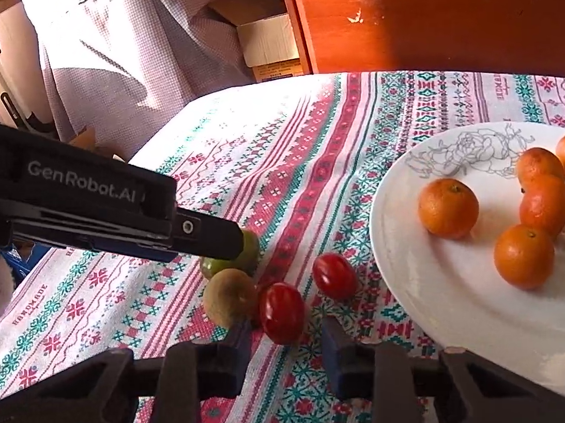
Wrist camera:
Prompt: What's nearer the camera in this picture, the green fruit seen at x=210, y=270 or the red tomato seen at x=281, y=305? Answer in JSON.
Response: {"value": "red tomato"}

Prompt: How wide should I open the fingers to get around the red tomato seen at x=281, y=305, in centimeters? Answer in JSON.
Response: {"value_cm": 2.1}

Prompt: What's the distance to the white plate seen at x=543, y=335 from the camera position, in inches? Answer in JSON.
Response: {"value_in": 5.1}

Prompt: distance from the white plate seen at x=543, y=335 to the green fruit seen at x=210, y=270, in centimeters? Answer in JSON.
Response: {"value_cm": 16.2}

